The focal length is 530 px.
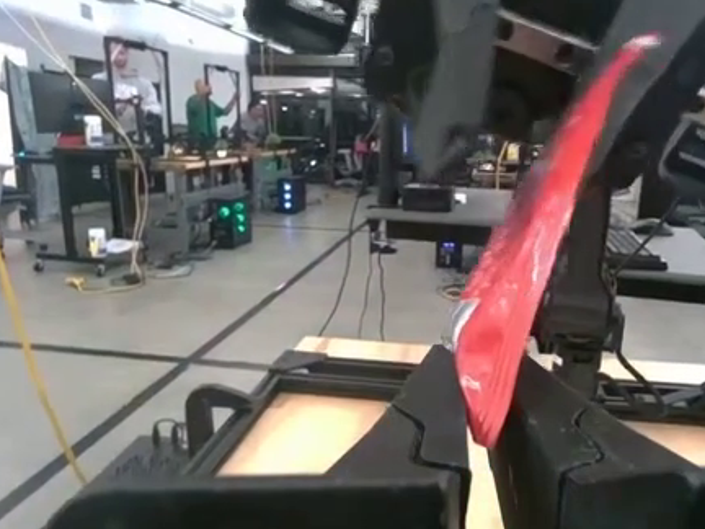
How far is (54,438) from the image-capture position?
207.8cm

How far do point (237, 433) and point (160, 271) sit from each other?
151.42 inches

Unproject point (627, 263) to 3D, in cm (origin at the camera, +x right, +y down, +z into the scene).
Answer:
(53.5, -0.1, 96.8)

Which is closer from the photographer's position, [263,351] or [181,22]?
[263,351]

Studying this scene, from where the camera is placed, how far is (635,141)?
0.141 m

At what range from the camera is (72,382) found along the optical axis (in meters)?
2.506

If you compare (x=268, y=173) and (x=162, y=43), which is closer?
(x=162, y=43)

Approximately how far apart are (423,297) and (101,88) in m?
2.995

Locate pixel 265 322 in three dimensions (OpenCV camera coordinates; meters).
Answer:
(-0.499, 0.340, 3.191)

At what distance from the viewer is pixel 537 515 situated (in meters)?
0.065

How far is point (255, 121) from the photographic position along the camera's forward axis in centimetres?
552.2

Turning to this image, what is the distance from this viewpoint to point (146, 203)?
14.410ft

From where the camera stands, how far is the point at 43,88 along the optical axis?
393.6 centimetres

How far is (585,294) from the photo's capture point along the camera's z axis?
0.566 meters

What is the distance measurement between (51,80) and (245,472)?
426.0 cm

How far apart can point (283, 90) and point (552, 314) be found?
17.440 ft

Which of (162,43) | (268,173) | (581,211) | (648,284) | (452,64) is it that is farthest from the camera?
(268,173)

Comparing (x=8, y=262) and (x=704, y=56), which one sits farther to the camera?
(x=8, y=262)

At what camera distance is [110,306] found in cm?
346.7

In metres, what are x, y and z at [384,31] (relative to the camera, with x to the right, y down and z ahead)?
(0.009, -0.066, 0.149)

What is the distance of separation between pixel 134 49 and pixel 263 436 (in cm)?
492.6

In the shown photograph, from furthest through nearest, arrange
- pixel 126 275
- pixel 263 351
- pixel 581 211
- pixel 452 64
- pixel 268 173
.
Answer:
pixel 268 173 > pixel 126 275 > pixel 263 351 > pixel 581 211 > pixel 452 64

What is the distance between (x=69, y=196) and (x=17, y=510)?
2908mm
